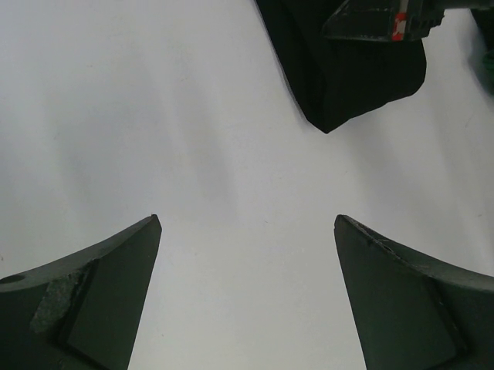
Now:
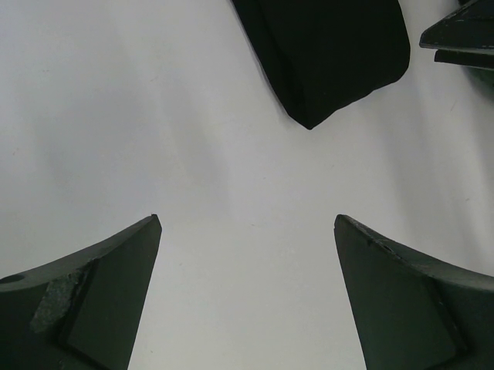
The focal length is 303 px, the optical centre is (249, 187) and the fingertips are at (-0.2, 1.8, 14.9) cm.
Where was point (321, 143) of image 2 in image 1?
[336, 148]
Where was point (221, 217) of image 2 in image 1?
[231, 215]
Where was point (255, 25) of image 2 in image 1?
[279, 31]
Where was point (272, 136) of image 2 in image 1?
[289, 138]
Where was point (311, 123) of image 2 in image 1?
[328, 128]
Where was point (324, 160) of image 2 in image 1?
[338, 164]
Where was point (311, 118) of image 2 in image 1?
[328, 122]
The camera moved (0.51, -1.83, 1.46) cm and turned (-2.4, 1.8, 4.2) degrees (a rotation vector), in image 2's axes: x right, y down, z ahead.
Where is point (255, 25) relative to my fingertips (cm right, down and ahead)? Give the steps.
In image 1: (279, 31)
Lens distortion: small, but the parallax is too slight for a reliable depth
Depth ≈ 31.7 cm
Right of the camera ≈ 0.7 cm
Down from the camera ≈ -17.2 cm
Offset = (right, down, depth) - fingertips = (0.7, -17.2, 31.7) - (-0.2, 1.8, 14.9) = (0.9, -19.0, 16.8) cm
Between the fingers? no
